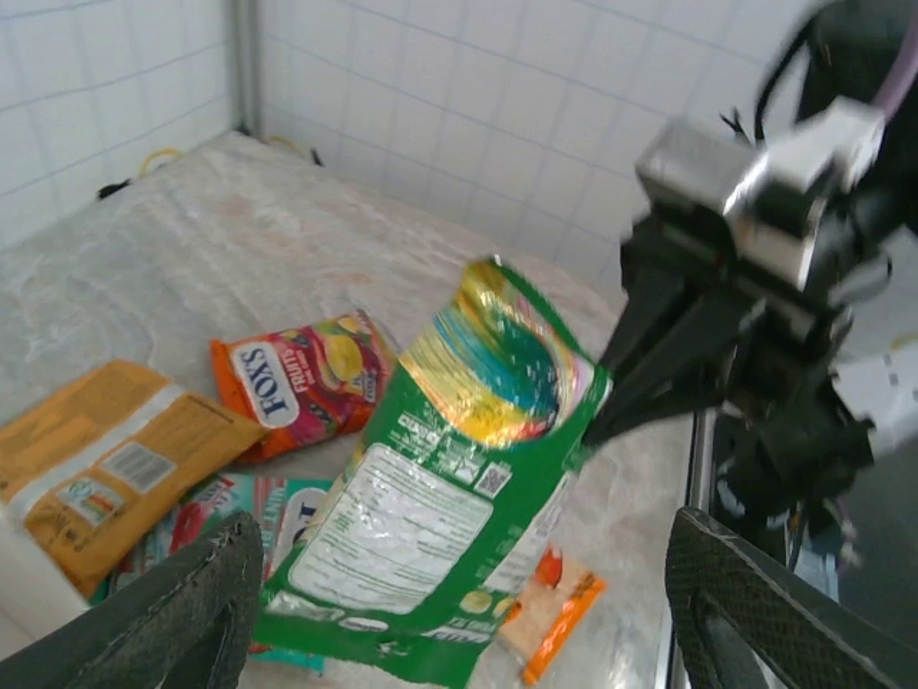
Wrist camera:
If I flick the bag at <103, 458> sideways toward whichever left-or-right border of the image is closest, does it go right or left?

left

Judging sizes from this photo as if everything were the same distance away, would you underestimate or overestimate the size of the red-yellow packet at <310, 381> relative to the green packet at <409, 567>?

underestimate

If this photo were placed immediately to the left of another photo, would the red-yellow packet at <310, 381> be closer to the join than to this photo's outer edge?

no

To measure how far the red-yellow packet at <310, 381> is from the gripper, holding the tape's zero end at the red-yellow packet at <310, 381>, which way would the tape run as seen from the camera, right or left?

right

